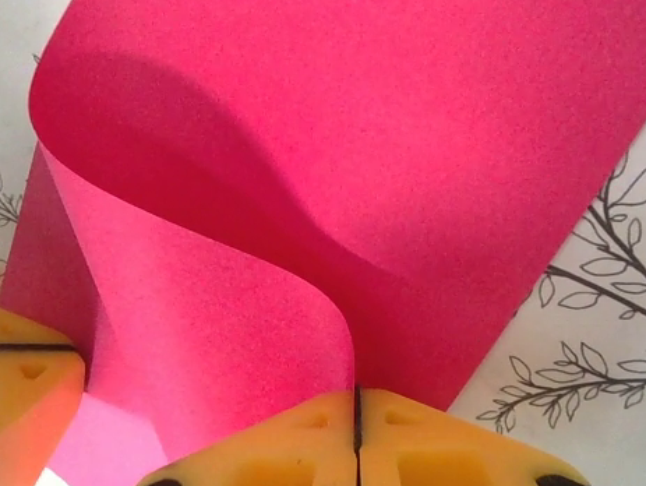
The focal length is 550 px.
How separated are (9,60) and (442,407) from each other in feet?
0.356

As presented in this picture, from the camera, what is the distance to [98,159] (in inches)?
4.19

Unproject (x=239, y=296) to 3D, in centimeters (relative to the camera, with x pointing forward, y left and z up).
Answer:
(9.8, 1.5, -0.9)

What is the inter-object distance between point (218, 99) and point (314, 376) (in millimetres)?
51

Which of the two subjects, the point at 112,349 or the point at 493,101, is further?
the point at 112,349

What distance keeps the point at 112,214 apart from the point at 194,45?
0.114 ft

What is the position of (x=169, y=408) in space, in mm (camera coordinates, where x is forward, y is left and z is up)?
(113, 31, -33)

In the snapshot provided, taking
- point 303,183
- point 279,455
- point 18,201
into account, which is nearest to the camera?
point 279,455

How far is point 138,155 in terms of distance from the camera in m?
0.103

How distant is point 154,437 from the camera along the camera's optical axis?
0.415 feet

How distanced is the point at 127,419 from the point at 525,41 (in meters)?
0.113

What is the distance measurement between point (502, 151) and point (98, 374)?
100mm

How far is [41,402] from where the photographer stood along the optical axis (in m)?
0.106

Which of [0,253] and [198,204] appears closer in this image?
[198,204]

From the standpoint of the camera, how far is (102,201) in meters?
0.102

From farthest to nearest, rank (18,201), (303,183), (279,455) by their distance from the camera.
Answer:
(18,201), (303,183), (279,455)

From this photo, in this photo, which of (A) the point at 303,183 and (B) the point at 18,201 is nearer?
(A) the point at 303,183

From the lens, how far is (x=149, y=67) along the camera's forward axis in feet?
0.317

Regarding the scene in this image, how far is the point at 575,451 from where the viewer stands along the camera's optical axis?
0.090m

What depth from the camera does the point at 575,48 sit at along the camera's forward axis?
0.072m

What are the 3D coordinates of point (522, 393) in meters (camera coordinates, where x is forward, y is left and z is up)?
(0.091, -0.033, -0.025)

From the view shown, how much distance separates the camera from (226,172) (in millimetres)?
97
